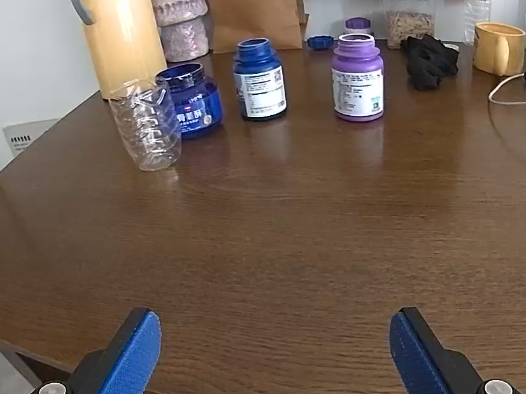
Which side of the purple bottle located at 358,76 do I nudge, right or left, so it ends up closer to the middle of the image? right
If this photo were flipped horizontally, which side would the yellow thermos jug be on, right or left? right
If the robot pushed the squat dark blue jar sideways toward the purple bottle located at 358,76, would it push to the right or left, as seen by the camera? right
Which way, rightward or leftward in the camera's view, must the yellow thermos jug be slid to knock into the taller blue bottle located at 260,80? rightward
